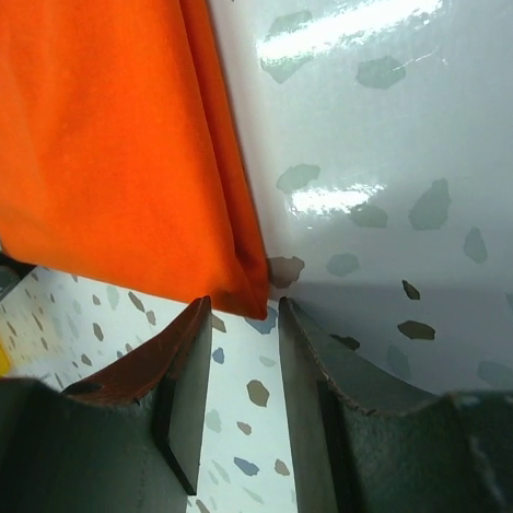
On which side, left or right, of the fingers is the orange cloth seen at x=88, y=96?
Should be left.

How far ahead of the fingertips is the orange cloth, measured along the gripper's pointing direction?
The orange cloth: 56 mm.

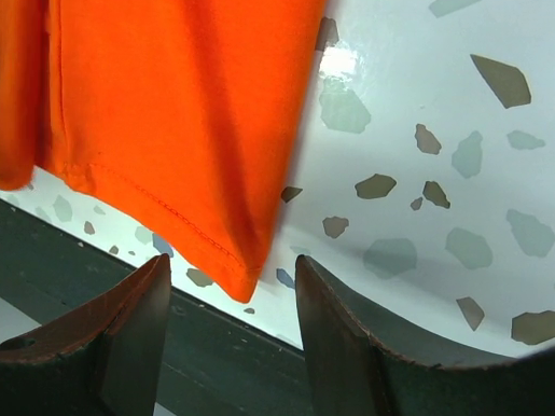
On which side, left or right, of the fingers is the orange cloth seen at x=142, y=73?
Should be left.

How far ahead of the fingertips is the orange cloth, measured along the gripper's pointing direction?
The orange cloth: 64 mm.

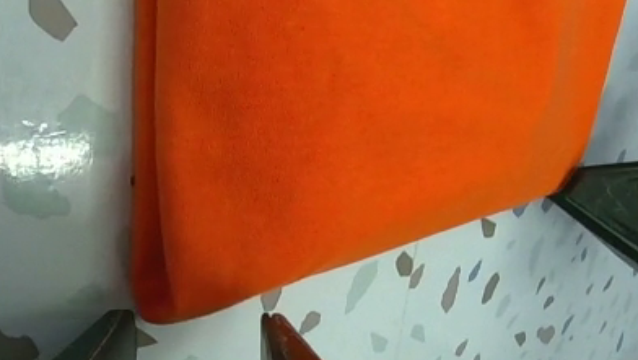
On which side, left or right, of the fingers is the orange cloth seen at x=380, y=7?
Should be right.

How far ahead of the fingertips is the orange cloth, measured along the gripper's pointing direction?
The orange cloth: 51 mm.

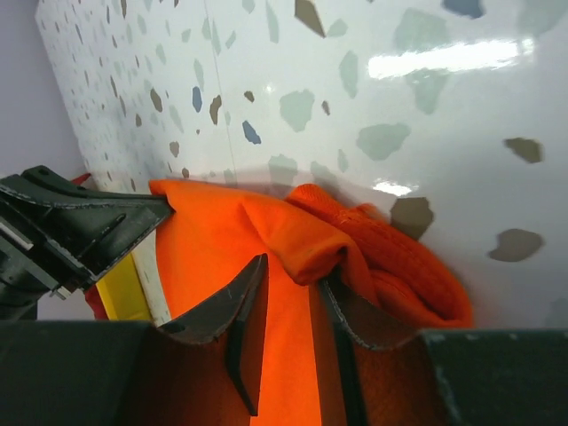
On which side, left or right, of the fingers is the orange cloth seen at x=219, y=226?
Should be left.

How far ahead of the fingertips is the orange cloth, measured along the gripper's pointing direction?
The orange cloth: 40 mm.

